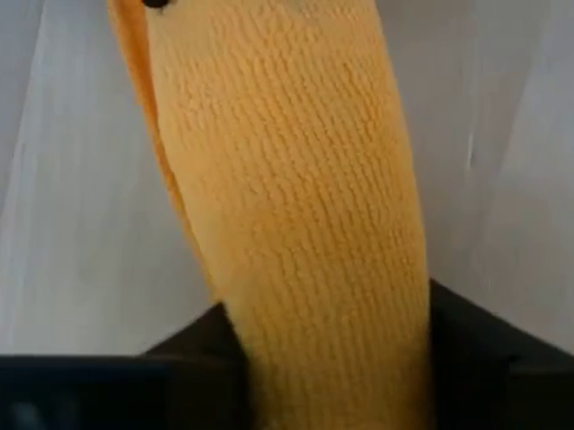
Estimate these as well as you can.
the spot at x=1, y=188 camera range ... 11.3 cm.
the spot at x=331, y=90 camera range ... 7.0 cm.
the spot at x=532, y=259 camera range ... 9.0 cm.
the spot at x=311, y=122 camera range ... 6.9 cm.
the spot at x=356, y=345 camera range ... 7.2 cm.
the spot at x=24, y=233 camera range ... 11.3 cm.
